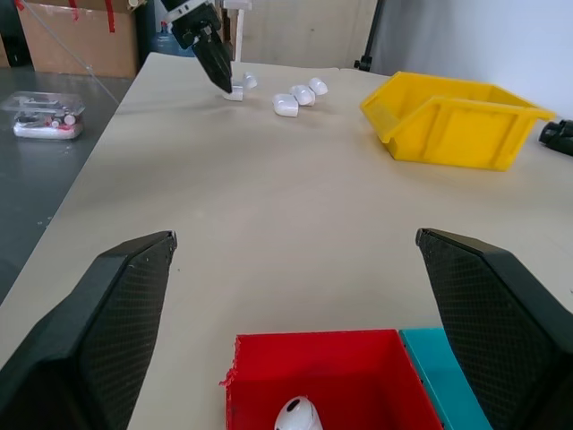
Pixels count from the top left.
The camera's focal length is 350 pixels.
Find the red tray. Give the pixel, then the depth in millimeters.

(x=313, y=376), 176mm

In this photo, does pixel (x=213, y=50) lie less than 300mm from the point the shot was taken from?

no

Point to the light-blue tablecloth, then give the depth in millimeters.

I'd need a view that shows the light-blue tablecloth, and this one doesn't.

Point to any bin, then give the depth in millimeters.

(x=457, y=121), 401mm

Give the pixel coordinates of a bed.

The camera can't see the bed from here.

